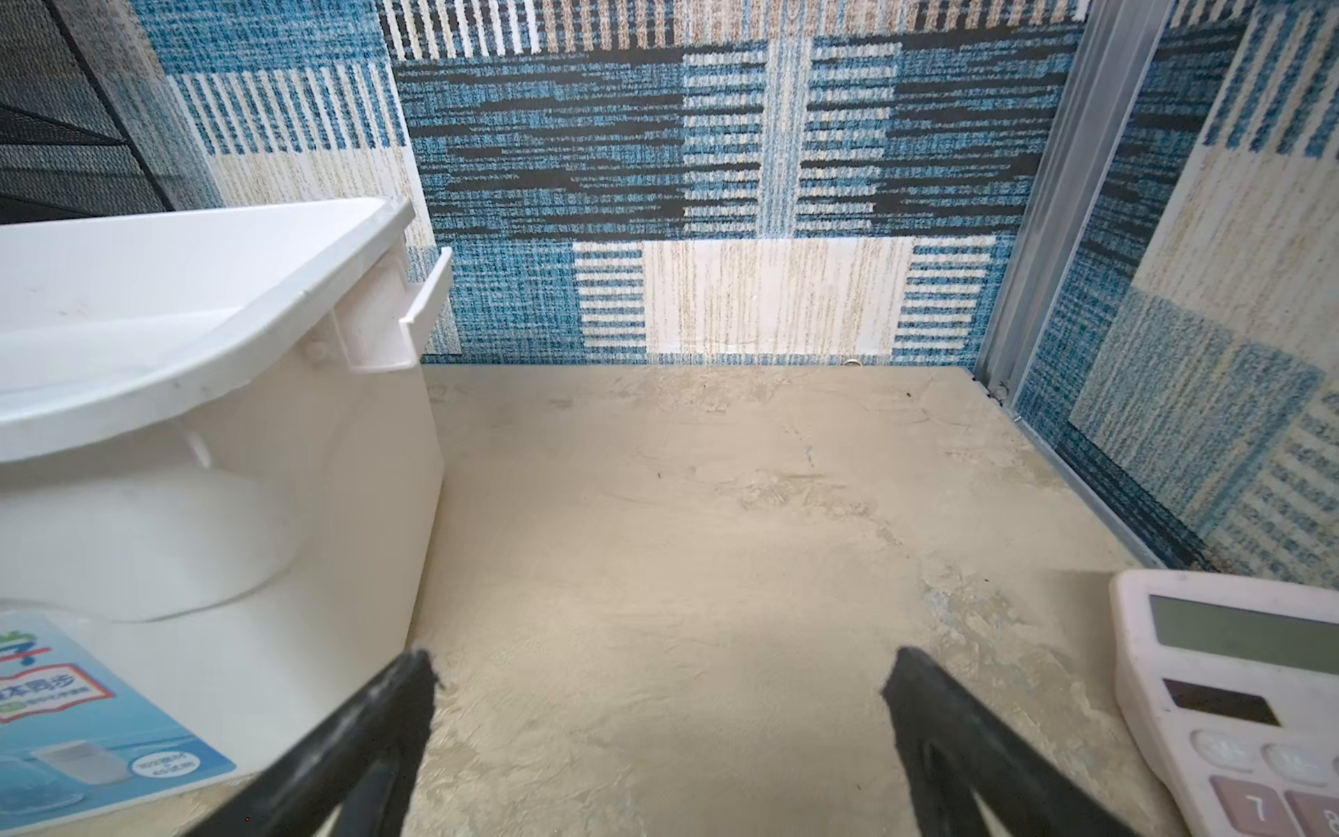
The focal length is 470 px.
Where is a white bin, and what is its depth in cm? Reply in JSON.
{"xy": [220, 455], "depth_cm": 12.0}
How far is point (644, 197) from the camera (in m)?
0.44
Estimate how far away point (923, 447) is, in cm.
35.1
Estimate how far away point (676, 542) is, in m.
0.29
